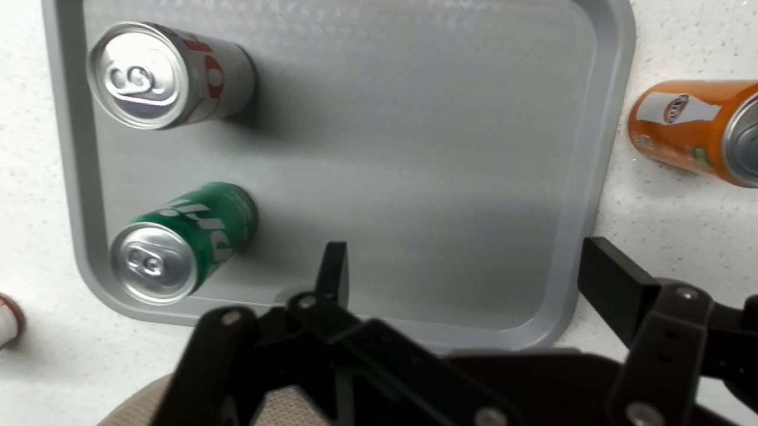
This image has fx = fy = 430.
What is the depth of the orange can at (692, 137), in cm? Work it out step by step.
Actual size ≈ 5.7 cm
Edge pixels: (692, 80), (692, 171)
Size in pixels = 171 - 80 = 91 px
Depth = focal length · actual size / size in pixels = 430 · 5.7 / 91 = 26.9 cm
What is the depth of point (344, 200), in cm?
34.9
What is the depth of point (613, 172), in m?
0.330
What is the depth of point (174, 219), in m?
0.261
